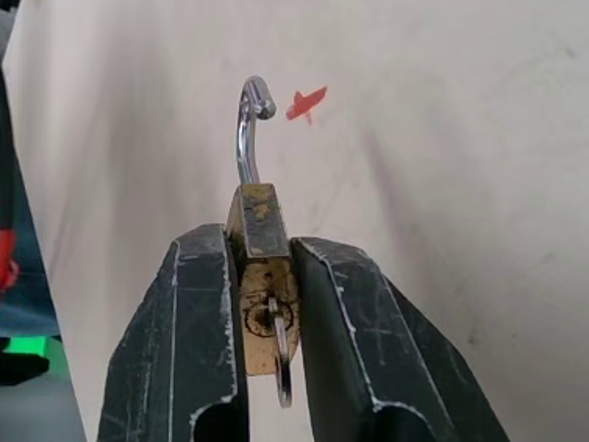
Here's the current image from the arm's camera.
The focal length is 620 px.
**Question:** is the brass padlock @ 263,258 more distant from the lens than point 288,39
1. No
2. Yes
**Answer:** 1

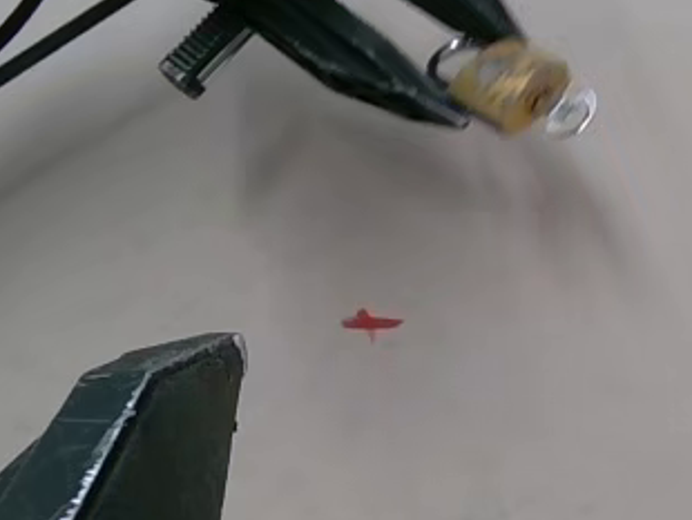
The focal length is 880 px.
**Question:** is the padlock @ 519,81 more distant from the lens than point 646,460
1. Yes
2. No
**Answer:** 1

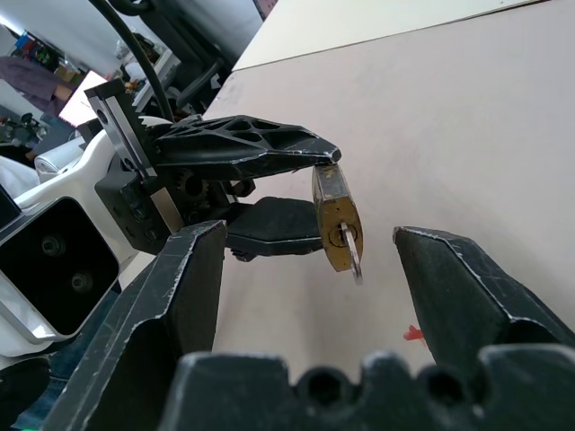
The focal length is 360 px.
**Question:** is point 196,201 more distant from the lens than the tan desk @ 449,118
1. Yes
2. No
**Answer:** 2

